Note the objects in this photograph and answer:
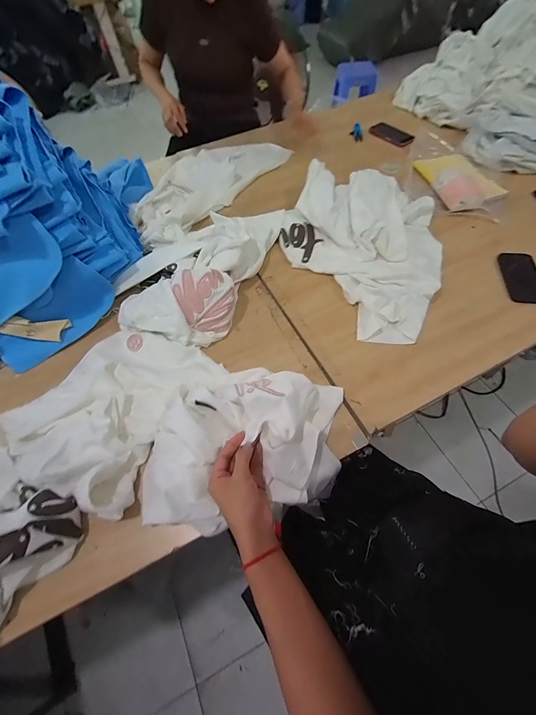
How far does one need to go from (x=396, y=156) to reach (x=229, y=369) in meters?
1.013

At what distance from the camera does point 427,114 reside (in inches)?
44.58

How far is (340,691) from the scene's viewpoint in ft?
1.059

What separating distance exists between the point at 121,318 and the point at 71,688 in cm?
135.6

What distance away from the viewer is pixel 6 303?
0.612 meters

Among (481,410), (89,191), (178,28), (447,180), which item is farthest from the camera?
(481,410)

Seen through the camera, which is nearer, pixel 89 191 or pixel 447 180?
pixel 89 191

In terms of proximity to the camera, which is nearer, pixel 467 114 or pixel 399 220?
pixel 399 220

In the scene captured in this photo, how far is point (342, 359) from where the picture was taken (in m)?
0.628

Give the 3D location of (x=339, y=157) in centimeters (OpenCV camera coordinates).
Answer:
(26.0, -72.3, 106.0)

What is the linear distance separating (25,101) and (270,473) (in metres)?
0.861

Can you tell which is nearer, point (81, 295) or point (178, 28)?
point (81, 295)

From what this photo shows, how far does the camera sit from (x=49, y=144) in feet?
1.947

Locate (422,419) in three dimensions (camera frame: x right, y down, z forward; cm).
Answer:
(73.7, 29.6, 139.5)

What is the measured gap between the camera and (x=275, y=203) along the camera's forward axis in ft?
3.142

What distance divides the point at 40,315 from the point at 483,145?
4.489 feet

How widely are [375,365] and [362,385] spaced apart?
0.184 ft

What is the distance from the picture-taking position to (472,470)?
125.3cm

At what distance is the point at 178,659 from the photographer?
3.480 ft

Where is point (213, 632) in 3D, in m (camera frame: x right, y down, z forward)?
(-0.192, 0.973, 1.038)

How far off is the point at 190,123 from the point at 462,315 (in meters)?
1.271

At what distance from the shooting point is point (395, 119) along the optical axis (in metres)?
1.179

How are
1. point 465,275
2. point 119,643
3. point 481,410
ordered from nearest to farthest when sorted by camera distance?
1. point 465,275
2. point 119,643
3. point 481,410
